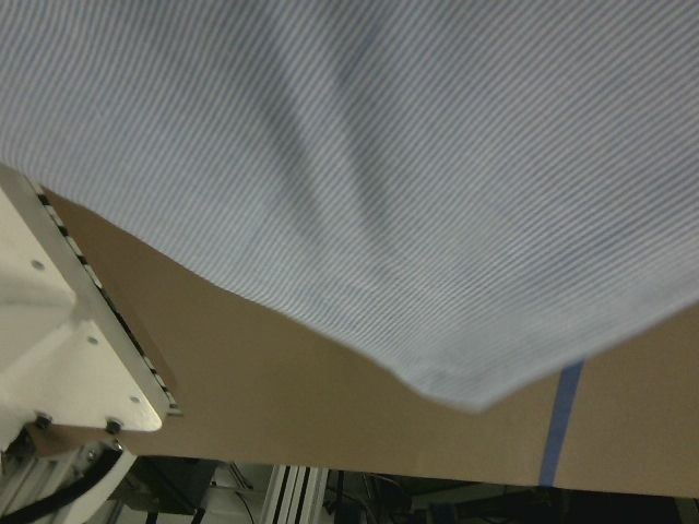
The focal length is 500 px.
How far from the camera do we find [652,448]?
1.023 ft

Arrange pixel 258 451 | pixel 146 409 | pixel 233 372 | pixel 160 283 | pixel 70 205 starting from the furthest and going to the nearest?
pixel 258 451, pixel 146 409, pixel 233 372, pixel 160 283, pixel 70 205

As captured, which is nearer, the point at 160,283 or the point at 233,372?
the point at 160,283

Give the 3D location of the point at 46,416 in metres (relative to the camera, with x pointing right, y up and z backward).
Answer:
(-0.242, -0.124, -0.400)

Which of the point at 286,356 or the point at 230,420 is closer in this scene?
the point at 286,356

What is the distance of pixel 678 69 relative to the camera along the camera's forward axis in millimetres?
162

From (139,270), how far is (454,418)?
8.32 inches

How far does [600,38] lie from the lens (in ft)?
0.527

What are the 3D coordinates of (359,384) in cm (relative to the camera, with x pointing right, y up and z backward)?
(0.6, -7.8, -31.4)

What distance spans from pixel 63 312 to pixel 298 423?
16.7 cm

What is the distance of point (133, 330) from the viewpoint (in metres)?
0.317

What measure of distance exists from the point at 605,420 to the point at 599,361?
5.7cm

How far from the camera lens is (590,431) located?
310mm

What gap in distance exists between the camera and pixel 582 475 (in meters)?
0.343

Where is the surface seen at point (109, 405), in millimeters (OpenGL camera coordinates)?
(-177, -107, -371)

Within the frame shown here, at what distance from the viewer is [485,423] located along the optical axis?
32.0cm

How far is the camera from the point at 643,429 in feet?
0.987

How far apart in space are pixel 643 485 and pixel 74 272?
38.7 cm

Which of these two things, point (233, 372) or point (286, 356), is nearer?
point (286, 356)

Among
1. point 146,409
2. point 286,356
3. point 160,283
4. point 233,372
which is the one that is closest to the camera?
point 160,283

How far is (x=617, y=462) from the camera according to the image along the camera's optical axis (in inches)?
12.87

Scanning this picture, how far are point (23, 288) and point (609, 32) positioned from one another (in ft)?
1.030

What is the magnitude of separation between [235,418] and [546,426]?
0.695 ft
